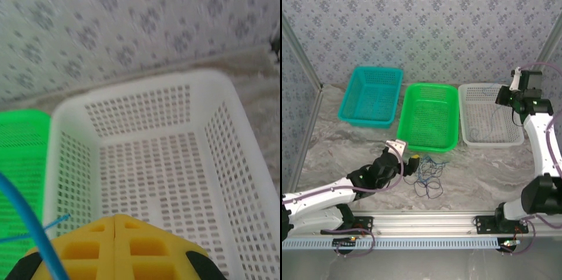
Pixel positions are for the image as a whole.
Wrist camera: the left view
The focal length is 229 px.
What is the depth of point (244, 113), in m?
0.28
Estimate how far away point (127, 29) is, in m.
0.41
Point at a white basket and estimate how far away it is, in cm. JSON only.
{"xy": [145, 84], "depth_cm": 33.7}
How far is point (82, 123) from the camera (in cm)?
38.5
